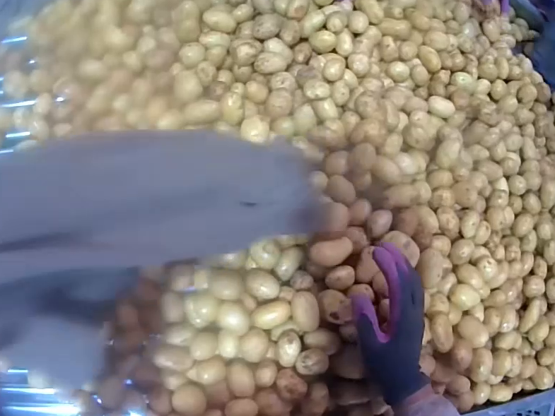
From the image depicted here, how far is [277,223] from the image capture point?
41.3 centimetres

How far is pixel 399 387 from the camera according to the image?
0.438 metres

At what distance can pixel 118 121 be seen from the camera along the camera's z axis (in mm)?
584

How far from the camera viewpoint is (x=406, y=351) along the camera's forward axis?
1.450 feet

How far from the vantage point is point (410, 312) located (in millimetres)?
451

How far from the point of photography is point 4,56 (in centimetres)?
57.2

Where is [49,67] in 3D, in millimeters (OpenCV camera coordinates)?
(-343, -227, 584)

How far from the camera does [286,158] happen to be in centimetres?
41.2

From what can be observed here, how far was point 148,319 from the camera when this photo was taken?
1.742 feet

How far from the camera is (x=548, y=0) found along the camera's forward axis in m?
0.859
